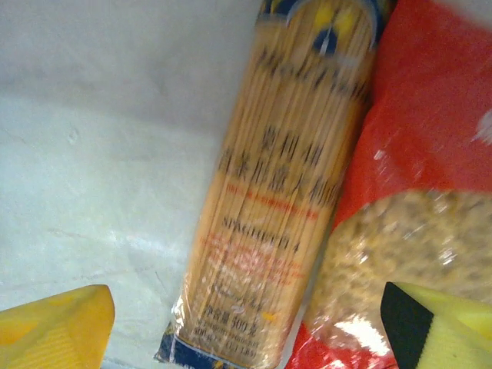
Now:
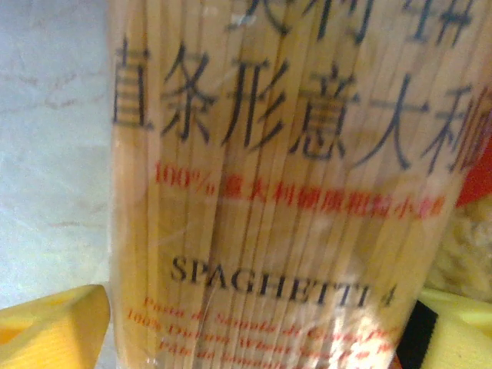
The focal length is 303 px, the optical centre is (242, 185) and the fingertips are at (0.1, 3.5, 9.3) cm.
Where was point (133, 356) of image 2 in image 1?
[195, 256]
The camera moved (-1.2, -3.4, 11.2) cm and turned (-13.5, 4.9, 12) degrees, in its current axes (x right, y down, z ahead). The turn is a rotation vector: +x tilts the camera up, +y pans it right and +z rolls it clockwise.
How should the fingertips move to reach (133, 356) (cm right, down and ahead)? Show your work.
Same point in image 1: (195, 256)
Lens distortion: small
Corrected for the turn = (195, 256) rotated by (13.5, -4.9, -12) degrees = (178, 195)
Disparity in y = 195 - 356 = -161 px
Pixels from centre = 195 - 185 = 10 px
Depth = (focal length × move down - pixels from centre × move ahead) / disparity = (303 × (-3.4) - 10 × 11.2) / (-161) = (-1030.2 - 112) / (-161) = -1142.2 / (-161) = 7.1 cm
Right of the camera = (x - centre x) × depth / focal length = (133 - 242) × 7.1 / 303 = -2.6 cm
Down from the camera = (y - centre y) × depth / focal length = (356 - 185) × 7.1 / 303 = 4.0 cm
Offset = (right, down, depth) - fingertips = (-2.6, 4.0, 7.1) - (0.1, 3.5, 9.3) = (-2.7, 0.5, -2.2) cm
If I closed now, would that point be between the fingertips? maybe
